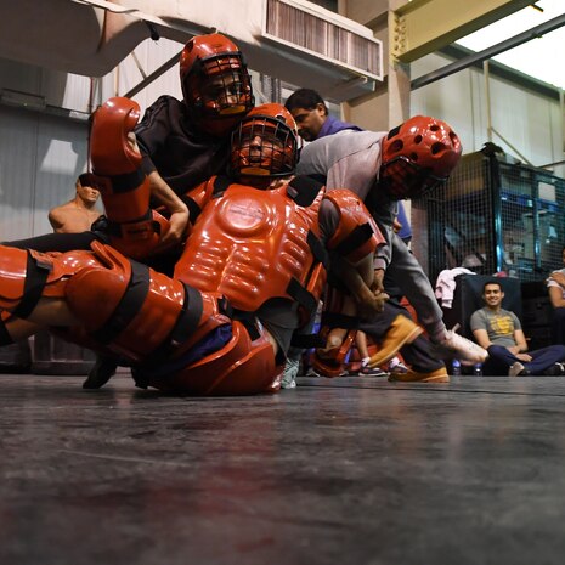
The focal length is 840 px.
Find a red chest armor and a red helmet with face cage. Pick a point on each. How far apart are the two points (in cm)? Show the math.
Red chest armor: at (253, 247), depth ≈ 241.0 cm
Red helmet with face cage: at (215, 83), depth ≈ 264.3 cm
Offset across the image ≈ 53.6 cm
Depth offset = 264.3 - 241.0 = 23.3 cm
Distance = √(offset across the image² + depth offset²) = √(53.6² + 23.3²) = 58.4 cm
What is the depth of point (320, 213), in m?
2.582
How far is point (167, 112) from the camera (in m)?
2.846
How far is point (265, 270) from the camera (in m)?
2.405
